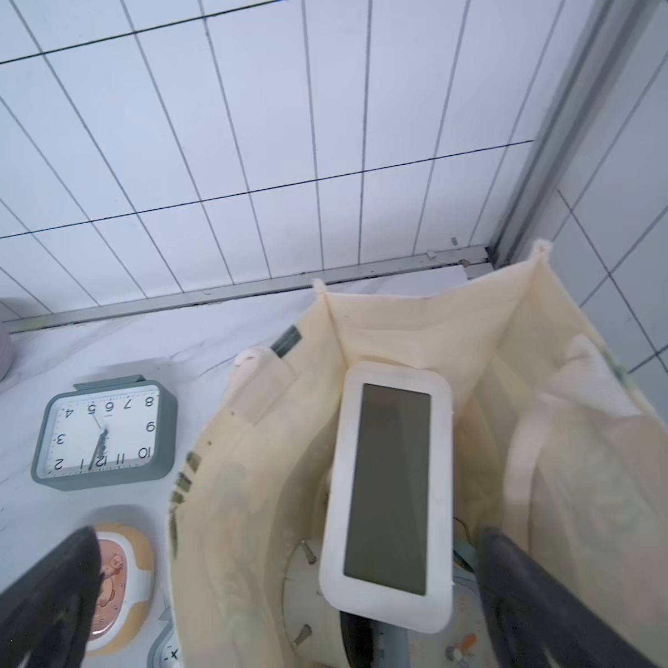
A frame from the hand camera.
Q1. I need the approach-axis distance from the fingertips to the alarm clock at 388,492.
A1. Something like 9.5 cm.

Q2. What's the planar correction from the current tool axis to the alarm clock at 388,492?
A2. Move 5.8 cm to the right and 8.8 cm down.

